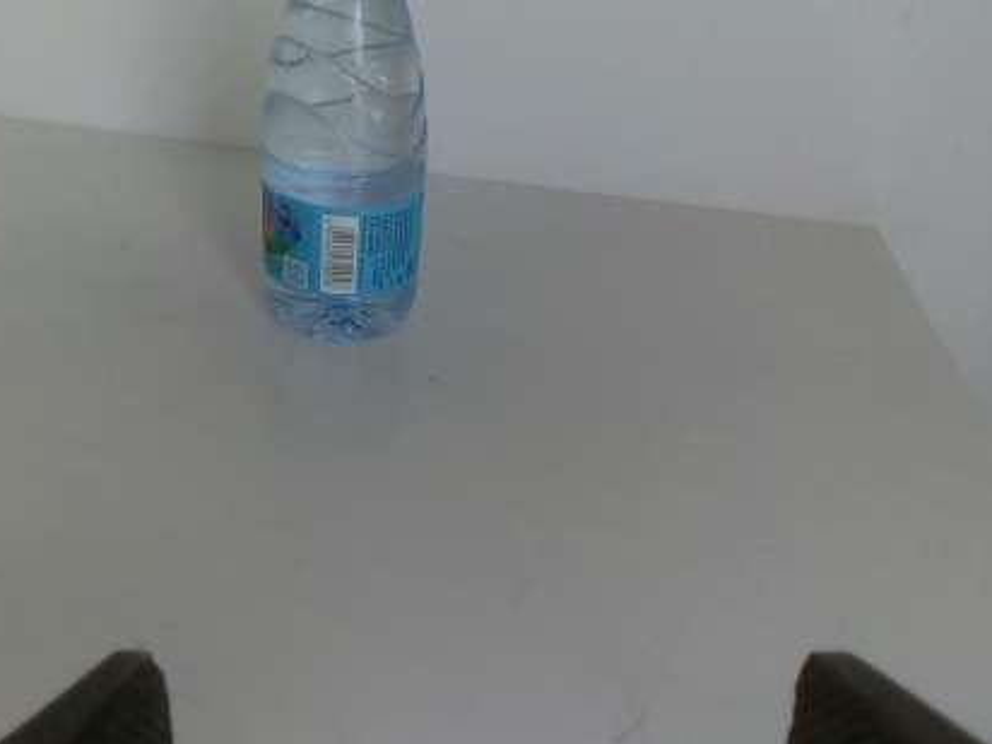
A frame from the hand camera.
Estimate how far the bottle at pixel (345, 131) sits to the left or right of the gripper tips. Answer: 37 millimeters to the left
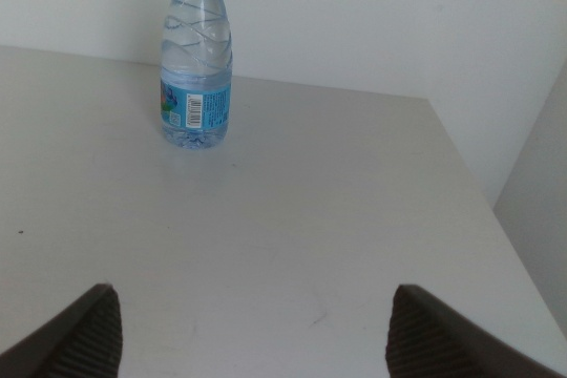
Estimate how far the bottle at pixel (196, 56) sits to the left or right of the gripper tips. Answer: 37 millimeters to the left
